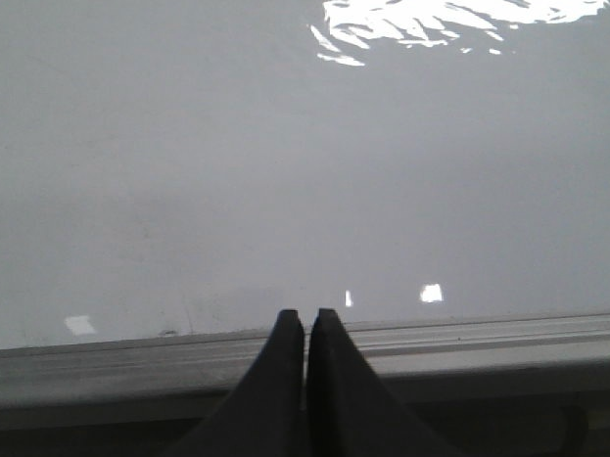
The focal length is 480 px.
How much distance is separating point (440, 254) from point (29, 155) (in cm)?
16.3

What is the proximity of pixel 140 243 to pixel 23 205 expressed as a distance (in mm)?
48

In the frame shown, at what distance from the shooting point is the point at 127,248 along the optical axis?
0.614 feet

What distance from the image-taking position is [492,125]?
0.183 metres

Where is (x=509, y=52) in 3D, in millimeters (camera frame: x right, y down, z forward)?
(80, -69, 188)

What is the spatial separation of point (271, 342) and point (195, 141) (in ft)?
0.375

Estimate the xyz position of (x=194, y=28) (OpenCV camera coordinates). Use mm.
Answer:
(-44, -79, 188)

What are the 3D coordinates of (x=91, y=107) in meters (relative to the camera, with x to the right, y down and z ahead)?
(-0.084, -0.048, 0.189)

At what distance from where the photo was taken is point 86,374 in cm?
17.8

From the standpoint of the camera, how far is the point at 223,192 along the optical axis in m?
0.186

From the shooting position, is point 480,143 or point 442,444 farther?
point 480,143

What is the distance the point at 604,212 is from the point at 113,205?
0.184m

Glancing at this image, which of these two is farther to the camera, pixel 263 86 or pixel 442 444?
pixel 263 86

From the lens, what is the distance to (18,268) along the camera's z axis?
0.189 meters

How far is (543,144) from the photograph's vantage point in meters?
0.181

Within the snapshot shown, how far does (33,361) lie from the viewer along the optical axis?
181 mm

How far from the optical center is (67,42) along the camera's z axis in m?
0.190

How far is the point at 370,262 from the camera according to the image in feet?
0.597

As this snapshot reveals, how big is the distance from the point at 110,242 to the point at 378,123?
0.113 metres

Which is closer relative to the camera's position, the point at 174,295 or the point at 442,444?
the point at 442,444

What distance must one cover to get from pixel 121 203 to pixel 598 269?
179 mm
